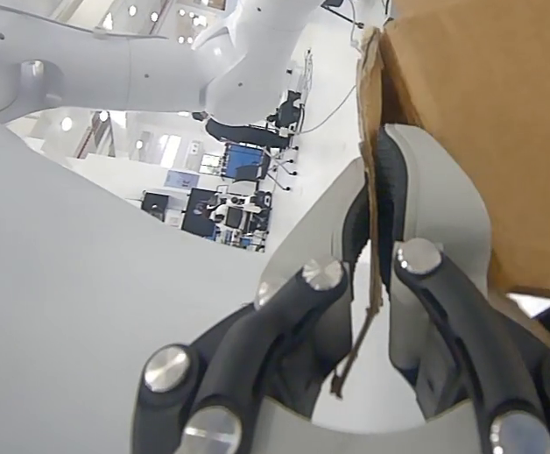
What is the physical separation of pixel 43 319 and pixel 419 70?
0.823 ft

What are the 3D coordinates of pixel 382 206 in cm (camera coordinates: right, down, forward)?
(3.0, -0.5, 10.9)

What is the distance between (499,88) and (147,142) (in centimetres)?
658.4

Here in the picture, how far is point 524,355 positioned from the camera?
0.072 metres

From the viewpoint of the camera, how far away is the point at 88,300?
0.287 meters

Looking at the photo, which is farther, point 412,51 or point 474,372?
point 412,51

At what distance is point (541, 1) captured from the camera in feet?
0.346

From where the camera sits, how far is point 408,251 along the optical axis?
8.5 cm

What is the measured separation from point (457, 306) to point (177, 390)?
0.050m

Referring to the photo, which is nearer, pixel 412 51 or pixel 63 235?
pixel 412 51

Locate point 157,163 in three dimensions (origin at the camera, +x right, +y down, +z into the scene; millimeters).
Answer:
(-1604, -919, 6365)

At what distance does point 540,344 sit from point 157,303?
0.261m

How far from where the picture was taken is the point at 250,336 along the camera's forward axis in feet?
0.262

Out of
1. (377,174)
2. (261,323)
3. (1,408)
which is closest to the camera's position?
(261,323)

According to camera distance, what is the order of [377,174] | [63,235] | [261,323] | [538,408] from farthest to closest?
[63,235], [377,174], [261,323], [538,408]

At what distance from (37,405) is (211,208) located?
20.319 ft

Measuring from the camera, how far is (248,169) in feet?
20.287

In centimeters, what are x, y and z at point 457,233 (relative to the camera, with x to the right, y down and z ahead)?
(4.1, 0.2, 9.0)

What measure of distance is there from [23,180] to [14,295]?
7.6cm

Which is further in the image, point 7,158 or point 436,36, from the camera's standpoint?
point 7,158

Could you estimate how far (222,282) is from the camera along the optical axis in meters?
0.333

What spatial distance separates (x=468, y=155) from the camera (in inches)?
4.34

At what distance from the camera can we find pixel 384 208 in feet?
0.359
